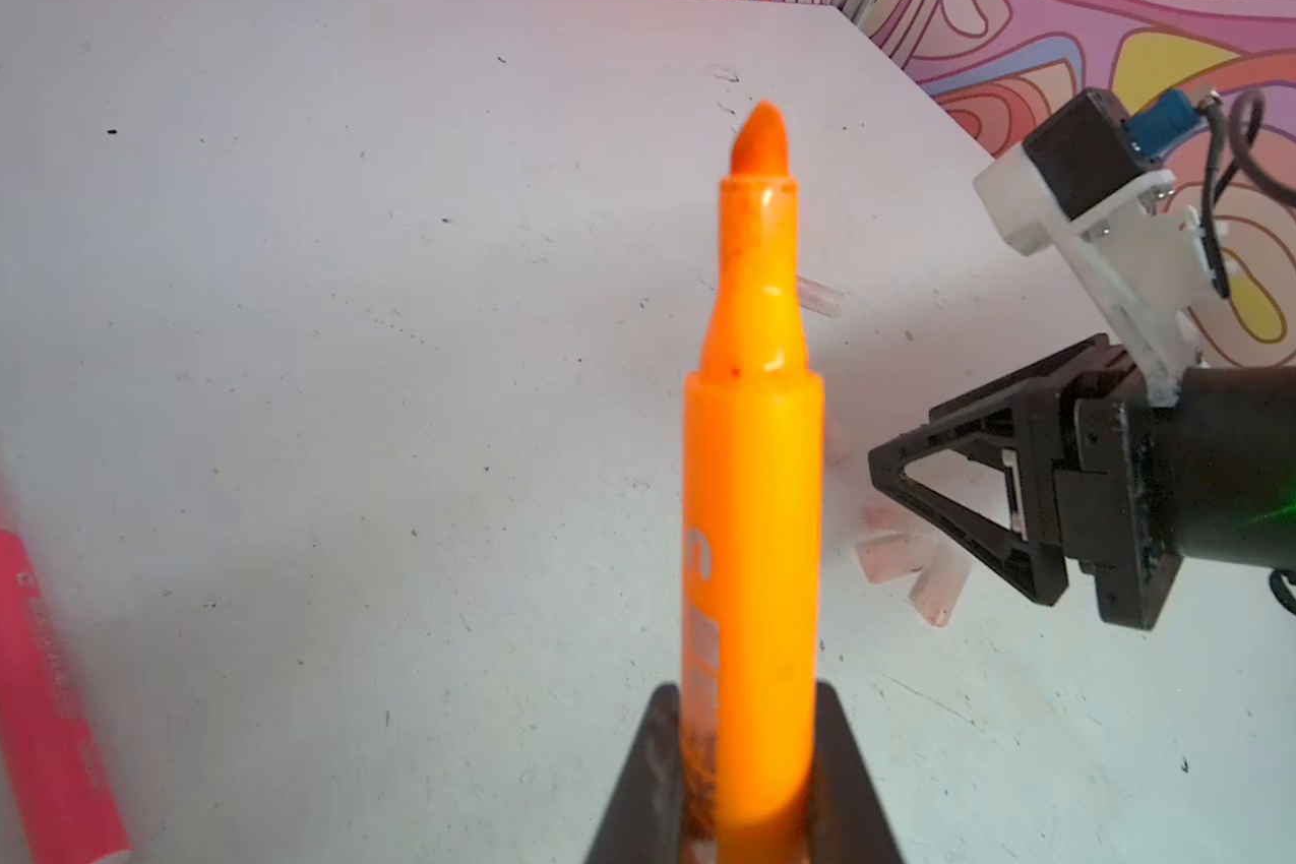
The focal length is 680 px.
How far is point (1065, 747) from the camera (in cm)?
30.0
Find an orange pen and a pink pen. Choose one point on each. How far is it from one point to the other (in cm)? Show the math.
Orange pen: at (724, 566), depth: about 6.5 cm
Pink pen: at (73, 828), depth: about 16.6 cm
Offset across the image: about 18.4 cm
Depth offset = 16.6 - 6.5 = 10.1 cm
Straight-line distance = sqrt(offset across the image^2 + depth offset^2) = sqrt(18.4^2 + 10.1^2) = 21.0 cm
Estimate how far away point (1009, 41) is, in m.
0.719
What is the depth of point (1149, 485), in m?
0.202
